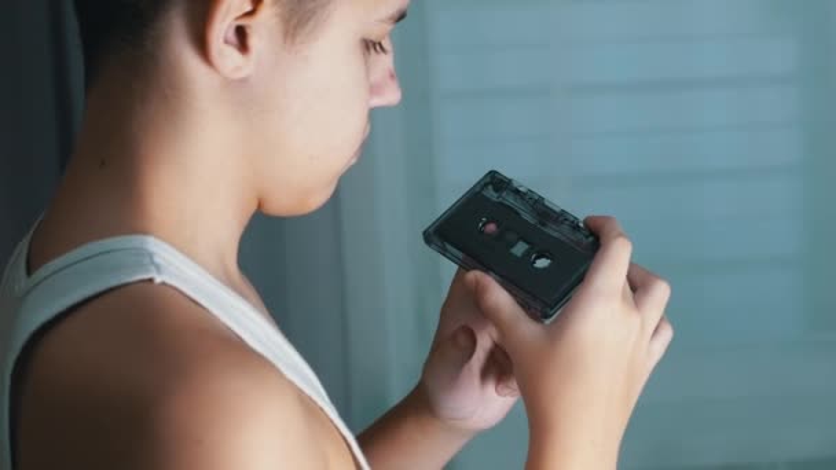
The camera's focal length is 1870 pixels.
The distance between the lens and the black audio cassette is 1083 millimetres.
